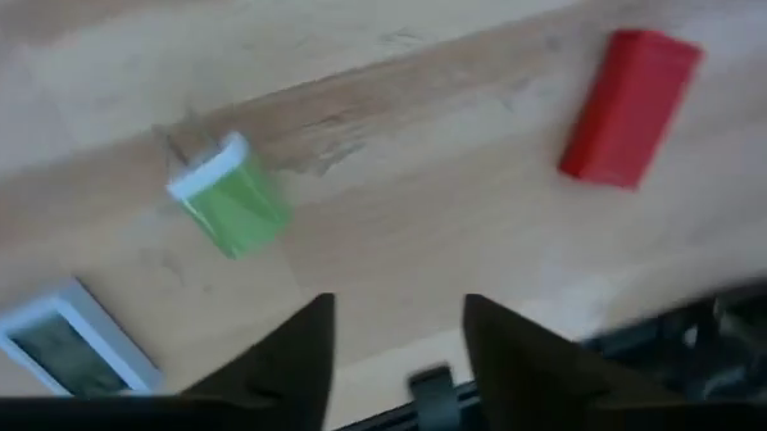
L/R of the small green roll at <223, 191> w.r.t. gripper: left
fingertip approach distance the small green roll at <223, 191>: 3.8 cm
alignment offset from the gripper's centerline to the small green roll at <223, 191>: left by 5.6 cm; up by 2.2 cm
